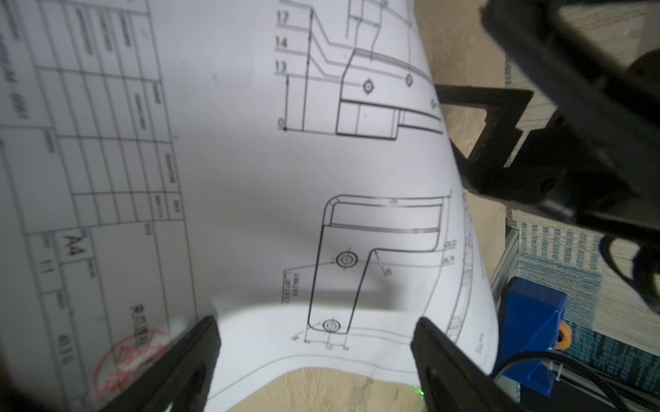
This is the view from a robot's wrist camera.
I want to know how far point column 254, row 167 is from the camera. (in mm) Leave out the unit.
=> 83
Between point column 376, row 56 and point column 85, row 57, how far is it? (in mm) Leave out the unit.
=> 85
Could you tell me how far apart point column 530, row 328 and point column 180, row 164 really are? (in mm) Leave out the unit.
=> 495
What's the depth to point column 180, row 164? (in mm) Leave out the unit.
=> 77
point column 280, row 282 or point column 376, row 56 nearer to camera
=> point column 376, row 56
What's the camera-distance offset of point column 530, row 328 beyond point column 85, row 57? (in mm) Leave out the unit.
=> 286
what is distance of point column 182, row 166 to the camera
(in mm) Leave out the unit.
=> 77
